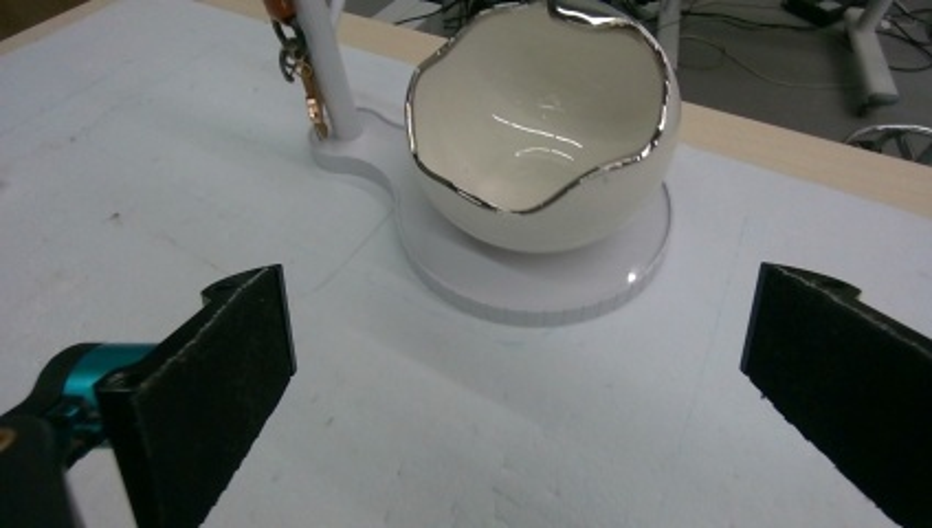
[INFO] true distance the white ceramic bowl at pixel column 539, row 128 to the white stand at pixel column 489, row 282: 10.1 cm
